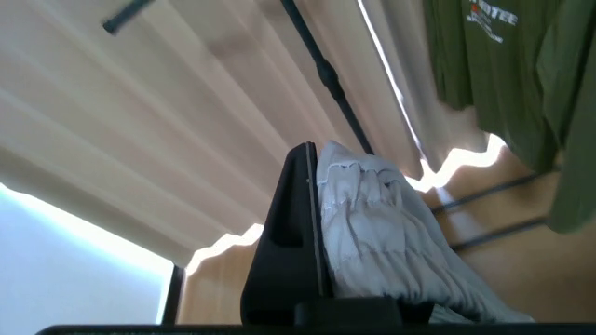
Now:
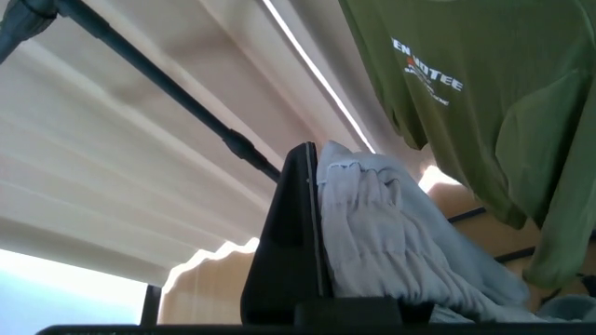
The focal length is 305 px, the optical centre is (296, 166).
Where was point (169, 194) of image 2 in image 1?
[219, 161]
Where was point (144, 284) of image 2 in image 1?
[171, 263]
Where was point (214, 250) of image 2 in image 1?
[241, 234]
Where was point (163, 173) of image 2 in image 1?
[221, 136]
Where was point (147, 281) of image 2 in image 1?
[173, 260]
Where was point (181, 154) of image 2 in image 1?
[243, 117]
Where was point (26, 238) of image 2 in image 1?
[76, 198]
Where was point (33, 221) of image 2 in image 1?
[87, 180]
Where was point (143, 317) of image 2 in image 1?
[168, 299]
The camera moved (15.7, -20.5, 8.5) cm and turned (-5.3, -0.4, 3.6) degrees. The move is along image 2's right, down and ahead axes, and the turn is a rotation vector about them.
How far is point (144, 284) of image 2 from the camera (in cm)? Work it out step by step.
Same point in image 1: (171, 263)
Lens distortion: small
Without the rotation = (171, 263) rotated by (5.3, 0.4, -3.6) degrees = (182, 240)
Shift in y = 240 − 284 = -44 px
Pixels from centre = 240 − 166 = 74 px
Depth = (focal length × move down − pixels from centre × move ahead) / shift = (305 × (-20.5) − 74 × 8.5) / (-44) = (-6252.5 − 629) / (-44) = -6881.5 / (-44) = 156.4 cm
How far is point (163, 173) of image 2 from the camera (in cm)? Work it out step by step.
Same point in image 1: (221, 136)
Lens distortion: small
Without the rotation = (221, 136) rotated by (5.3, 0.4, -3.6) degrees = (220, 112)
Shift in y = 112 − 173 = -61 px
Pixels from centre = 112 − 166 = -54 px
Depth = (focal length × move down − pixels from centre × move ahead) / shift = (305 × (-20.5) − (-54) × 8.5) / (-61) = (-6252.5 − (-459)) / (-61) = -5793.5 / (-61) = 95.0 cm
